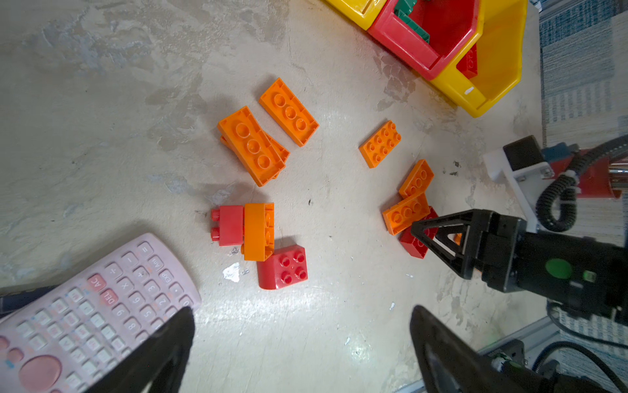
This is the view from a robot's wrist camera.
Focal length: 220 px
Q: Sweeping sideways from the photo's centre, which direction gets you to the edge without ever passing the pink calculator, left or right?
a: right
b: left
A: a
Q: Split the photo with one vertical cut so the pink calculator and the orange brick near (280, 102) land in different parts: is the orange brick near (280, 102) in the right or left part?
a: left
b: right
A: b
Q: After a quarter turn clockwise of the image, which of the orange brick near (280, 102) or the pink calculator lies closer to the right edge?
a: the orange brick
b: the pink calculator
A: a
Q: Towing the orange brick near (280, 102) and the pink calculator away from the lens together, is the orange brick near (280, 102) the trailing one?
a: yes
b: no
A: b
Q: Would the centre of the photo get closer to the yellow bin near (476, 93) if the yellow bin near (476, 93) were nudged slightly rightward?
a: no
b: yes
A: a
